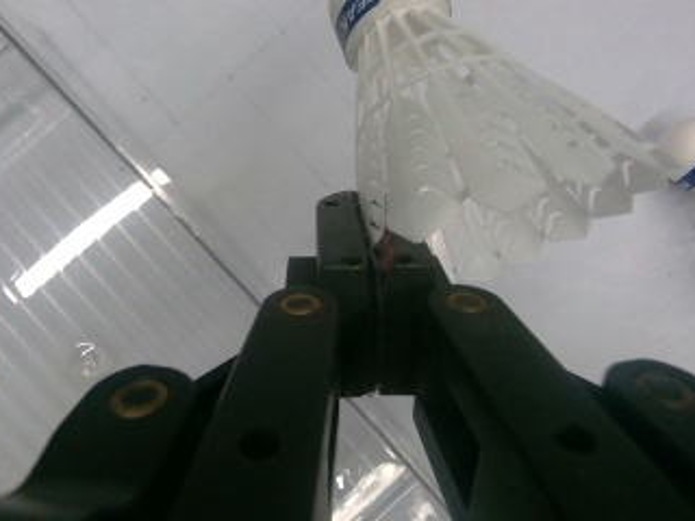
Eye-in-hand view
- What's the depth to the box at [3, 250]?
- 19.1cm
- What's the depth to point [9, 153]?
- 19.2cm
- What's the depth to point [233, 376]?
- 6.3cm
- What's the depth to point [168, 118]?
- 19.5cm
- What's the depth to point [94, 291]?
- 19.2cm
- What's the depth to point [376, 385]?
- 9.3cm
